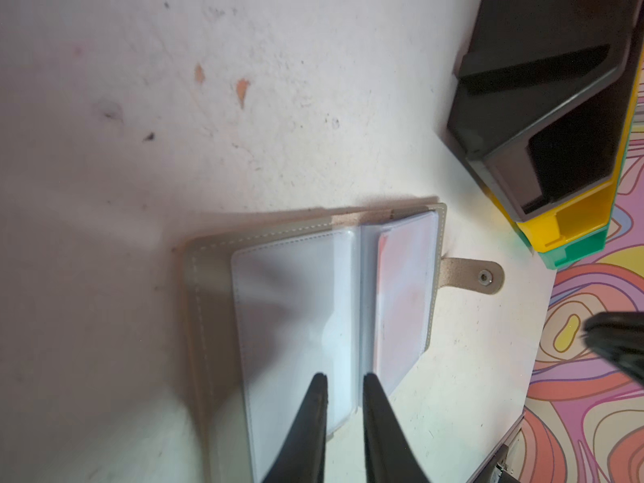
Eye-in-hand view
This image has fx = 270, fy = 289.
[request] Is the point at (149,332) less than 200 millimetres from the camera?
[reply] yes
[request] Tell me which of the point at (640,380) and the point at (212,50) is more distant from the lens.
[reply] My answer is the point at (640,380).
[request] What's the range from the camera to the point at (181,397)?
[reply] 94 millimetres from the camera.
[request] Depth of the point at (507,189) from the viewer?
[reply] It's roughly 163 millimetres from the lens.
